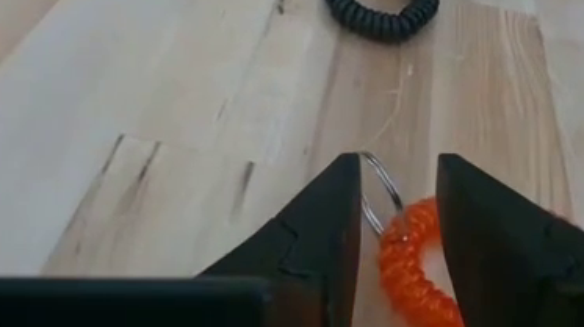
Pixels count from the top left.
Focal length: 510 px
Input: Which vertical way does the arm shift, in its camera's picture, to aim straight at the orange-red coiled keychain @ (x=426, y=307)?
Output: down
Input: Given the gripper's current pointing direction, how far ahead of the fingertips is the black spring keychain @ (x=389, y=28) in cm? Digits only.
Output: 8.0
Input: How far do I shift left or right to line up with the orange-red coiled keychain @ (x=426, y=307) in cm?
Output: right 0.6
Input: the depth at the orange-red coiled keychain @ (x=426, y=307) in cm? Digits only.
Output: 11.4
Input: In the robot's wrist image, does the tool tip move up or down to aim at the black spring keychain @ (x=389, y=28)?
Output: up
